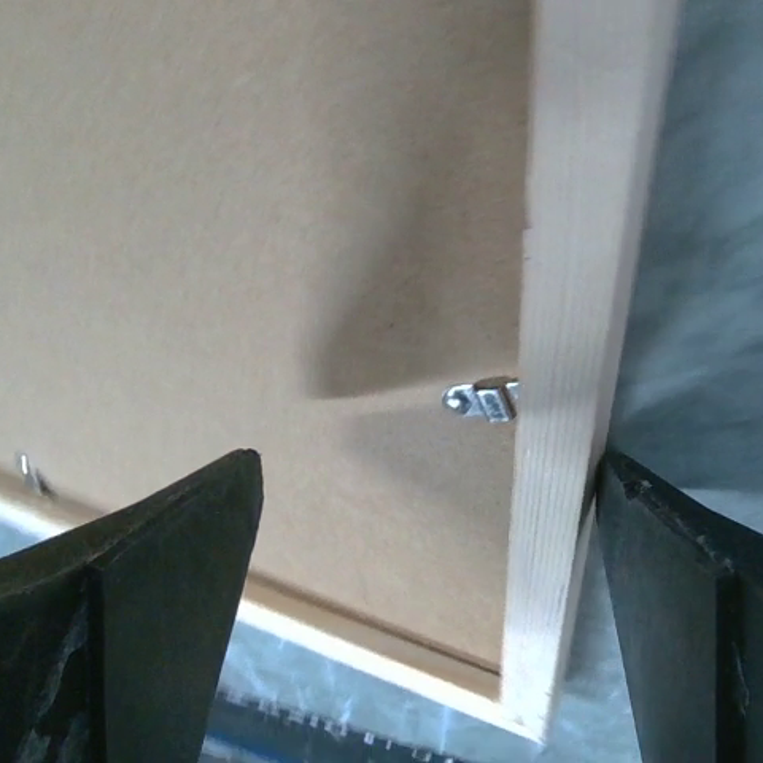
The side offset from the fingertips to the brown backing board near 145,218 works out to 0.07 m left.
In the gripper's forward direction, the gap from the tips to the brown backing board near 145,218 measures 0.05 m.
